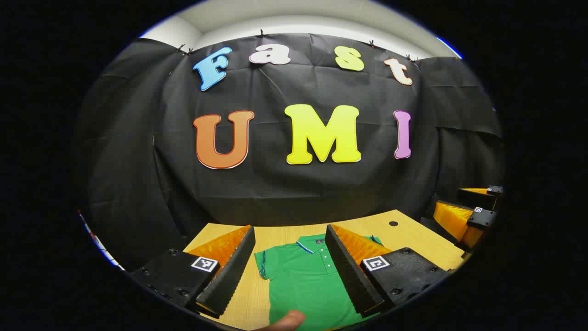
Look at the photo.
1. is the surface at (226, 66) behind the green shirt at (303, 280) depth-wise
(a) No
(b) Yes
(b)
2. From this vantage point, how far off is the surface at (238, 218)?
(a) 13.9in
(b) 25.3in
(b)
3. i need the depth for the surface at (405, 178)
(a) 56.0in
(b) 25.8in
(b)
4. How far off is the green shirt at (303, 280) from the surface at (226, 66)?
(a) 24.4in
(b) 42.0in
(b)
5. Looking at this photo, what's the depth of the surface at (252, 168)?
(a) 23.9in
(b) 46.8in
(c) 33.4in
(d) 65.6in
(a)
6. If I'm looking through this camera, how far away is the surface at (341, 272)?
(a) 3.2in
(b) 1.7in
(a)
